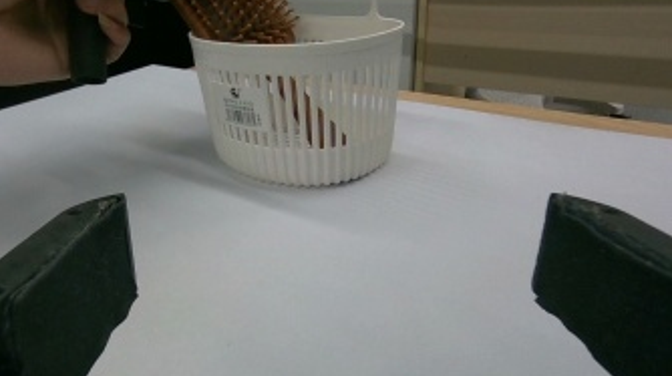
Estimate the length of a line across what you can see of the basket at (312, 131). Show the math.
Actual span ≈ 14.2 cm
Opposite edges: (201, 89), (400, 46)
Span in the image = √((400 − 201)² + (89 − 46)²) = 204 px
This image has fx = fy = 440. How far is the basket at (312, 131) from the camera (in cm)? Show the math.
Depth = focal length × actual span / span in the image = 440 × 14.2 / 204 = 30.6 cm
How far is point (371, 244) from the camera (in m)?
0.251
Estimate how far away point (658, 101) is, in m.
1.156
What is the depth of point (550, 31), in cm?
122.2
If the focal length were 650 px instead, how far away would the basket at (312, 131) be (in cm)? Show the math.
Depth = focal length × actual span / span in the image = 650 × 14.2 / 204 = 45.2 cm
